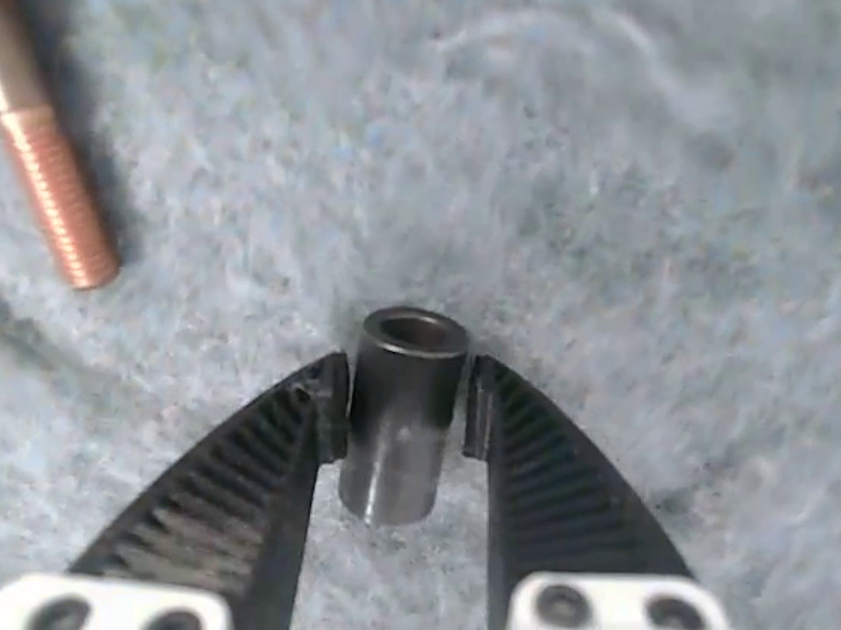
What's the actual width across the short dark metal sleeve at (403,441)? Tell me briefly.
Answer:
0.017 m wide.
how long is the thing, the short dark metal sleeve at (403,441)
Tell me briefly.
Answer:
Maybe 0.039 m.
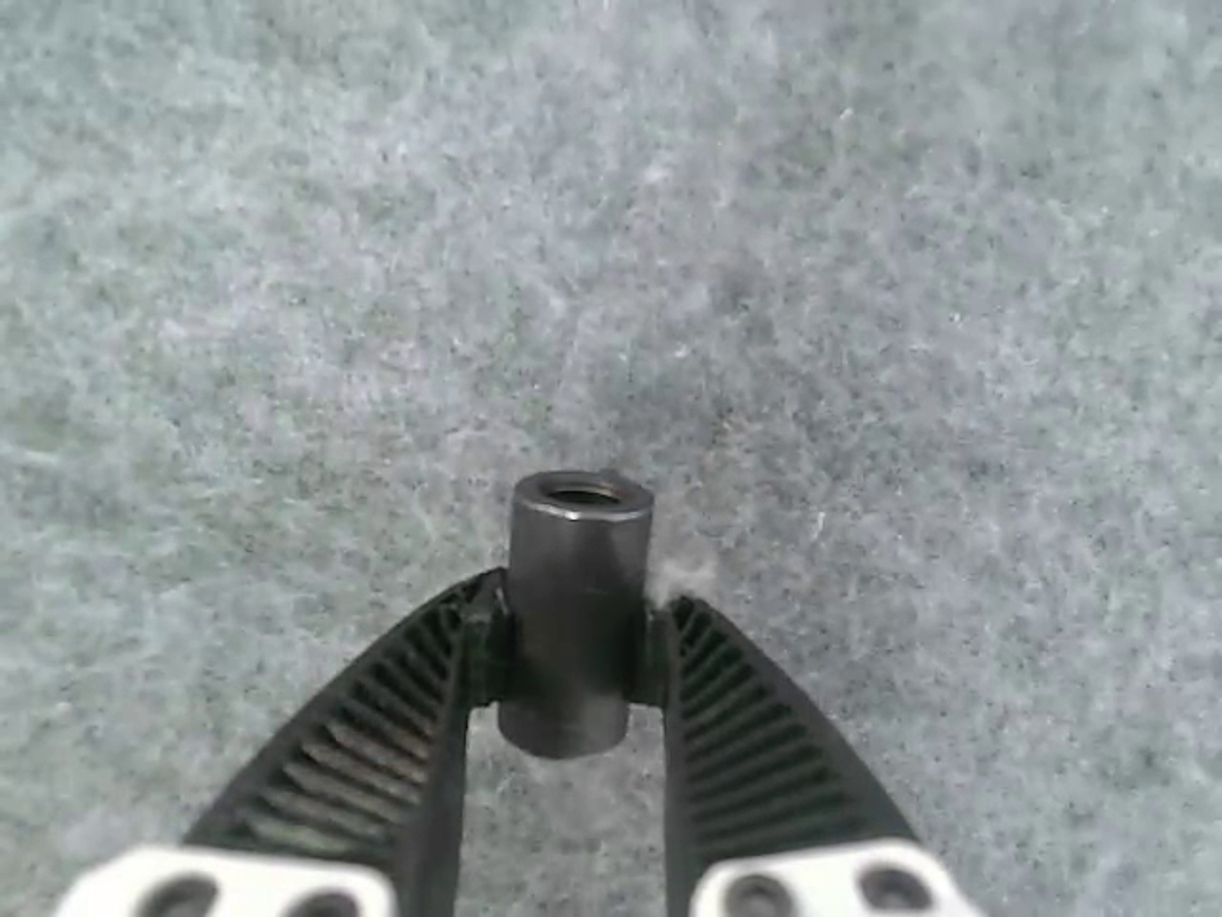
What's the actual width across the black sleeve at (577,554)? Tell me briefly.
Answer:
0.019 m wide.
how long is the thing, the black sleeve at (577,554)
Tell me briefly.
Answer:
Maybe 0.041 m.
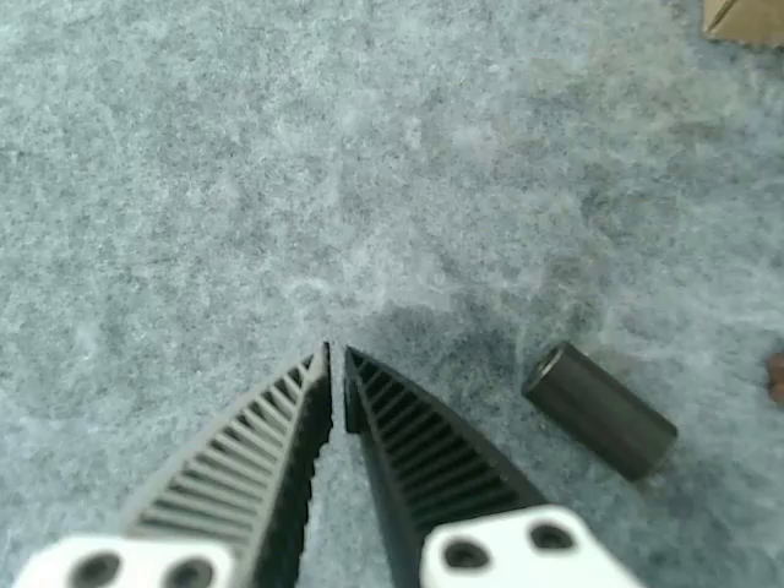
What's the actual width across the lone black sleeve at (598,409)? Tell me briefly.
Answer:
0.016 m wide.
